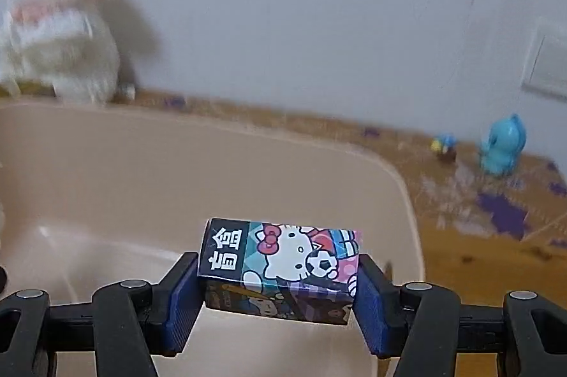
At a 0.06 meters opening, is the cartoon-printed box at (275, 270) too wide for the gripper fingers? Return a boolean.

false

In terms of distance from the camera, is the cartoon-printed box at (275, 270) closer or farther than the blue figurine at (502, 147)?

closer

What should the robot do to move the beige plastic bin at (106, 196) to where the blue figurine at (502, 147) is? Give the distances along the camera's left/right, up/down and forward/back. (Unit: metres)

0.384 meters to the right, then 0.040 meters up, then 0.164 meters forward

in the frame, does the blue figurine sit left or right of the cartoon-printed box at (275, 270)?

right

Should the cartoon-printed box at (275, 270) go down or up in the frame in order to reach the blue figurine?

up

